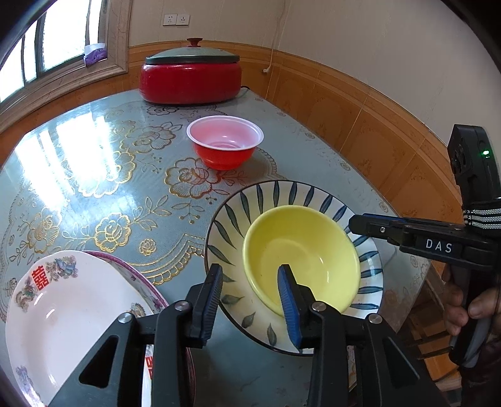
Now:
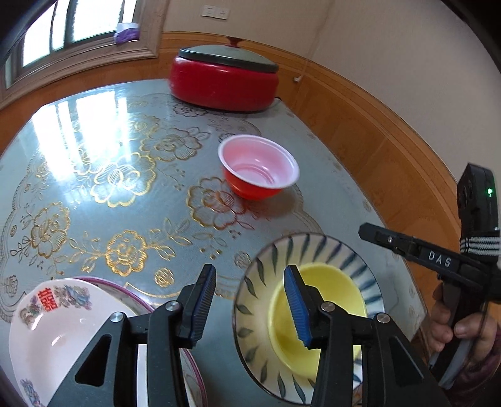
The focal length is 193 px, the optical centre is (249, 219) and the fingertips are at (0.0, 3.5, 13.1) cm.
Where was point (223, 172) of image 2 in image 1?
[195, 151]
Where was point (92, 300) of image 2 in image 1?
[78, 266]
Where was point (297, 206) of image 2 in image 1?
[270, 170]
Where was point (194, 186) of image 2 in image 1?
[170, 167]
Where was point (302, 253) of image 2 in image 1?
[275, 202]
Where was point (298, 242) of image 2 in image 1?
[267, 188]
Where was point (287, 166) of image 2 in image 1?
[252, 134]
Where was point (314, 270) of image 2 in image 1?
[287, 211]
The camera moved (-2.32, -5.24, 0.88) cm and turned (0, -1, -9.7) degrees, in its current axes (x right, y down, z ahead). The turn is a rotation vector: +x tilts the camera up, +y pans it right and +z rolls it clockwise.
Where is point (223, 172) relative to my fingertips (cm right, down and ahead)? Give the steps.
In image 1: (195, 151)
Lens distortion: too large to triangulate
Estimated depth ~ 25.5 cm
Right of the camera ~ -3.4 cm
Down from the camera ~ -6.4 cm
Offset = (right, down, depth) - fingertips = (-3.4, -6.4, 25.5) - (0.0, 3.5, 13.1) = (-3.4, -9.9, 12.4) cm
Between the fingers? no
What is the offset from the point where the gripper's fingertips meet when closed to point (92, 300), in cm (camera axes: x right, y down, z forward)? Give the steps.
In image 1: (78, 266)
Lens distortion: too large to triangulate
Estimated depth ~ 11.3 cm
Right of the camera ~ -13.4 cm
Down from the camera ~ 7.0 cm
Offset = (right, down, depth) - fingertips = (-13.4, 7.0, 11.3) - (0.0, 3.5, 13.1) = (-13.4, 3.5, -1.8) cm
Between the fingers? no
